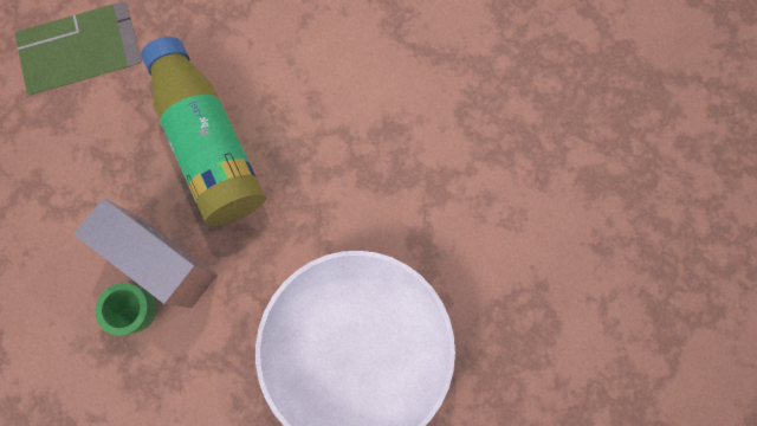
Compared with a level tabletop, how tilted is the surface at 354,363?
about 0 deg
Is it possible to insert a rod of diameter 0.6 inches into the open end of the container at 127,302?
yep
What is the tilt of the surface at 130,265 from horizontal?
about 0 deg
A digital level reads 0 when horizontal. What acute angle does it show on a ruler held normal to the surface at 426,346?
about 49 deg
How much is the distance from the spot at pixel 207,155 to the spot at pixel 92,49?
about 5.8 inches
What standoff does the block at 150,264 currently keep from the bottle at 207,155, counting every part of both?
about 0.9 inches
